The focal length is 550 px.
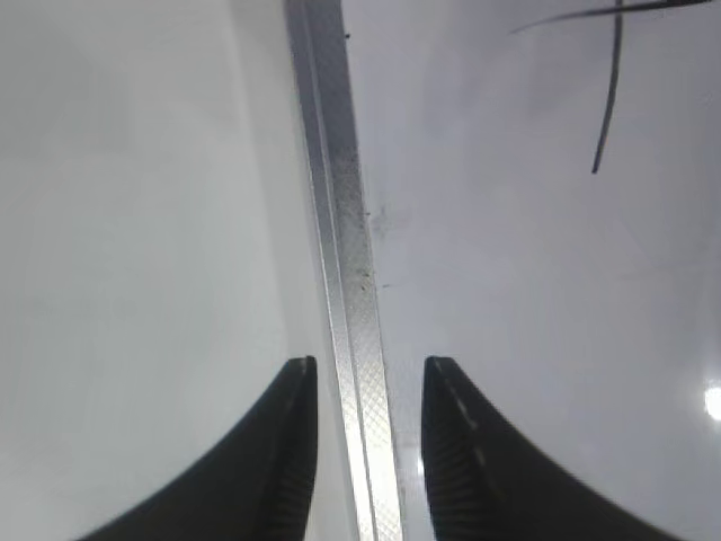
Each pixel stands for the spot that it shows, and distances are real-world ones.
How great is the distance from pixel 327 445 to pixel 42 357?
112 millimetres

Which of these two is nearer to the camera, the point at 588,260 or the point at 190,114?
the point at 190,114

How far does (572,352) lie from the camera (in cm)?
22.4

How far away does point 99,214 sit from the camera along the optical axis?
19.4 cm

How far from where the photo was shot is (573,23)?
0.192m

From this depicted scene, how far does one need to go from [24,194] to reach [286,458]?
0.157 meters

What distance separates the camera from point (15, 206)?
0.622 feet

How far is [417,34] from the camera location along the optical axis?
187mm

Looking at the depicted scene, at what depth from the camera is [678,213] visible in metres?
0.214

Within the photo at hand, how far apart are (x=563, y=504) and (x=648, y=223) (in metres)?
0.174

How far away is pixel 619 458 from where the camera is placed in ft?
0.784

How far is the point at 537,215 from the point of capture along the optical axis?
0.208 meters

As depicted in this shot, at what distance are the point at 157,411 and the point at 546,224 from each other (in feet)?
0.540

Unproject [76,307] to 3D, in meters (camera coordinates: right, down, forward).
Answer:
(-0.102, 0.020, 0.201)

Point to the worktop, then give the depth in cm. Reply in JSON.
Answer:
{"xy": [125, 227], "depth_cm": 19.6}

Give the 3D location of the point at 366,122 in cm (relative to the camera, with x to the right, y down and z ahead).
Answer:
(0.2, -4.5, 19.2)
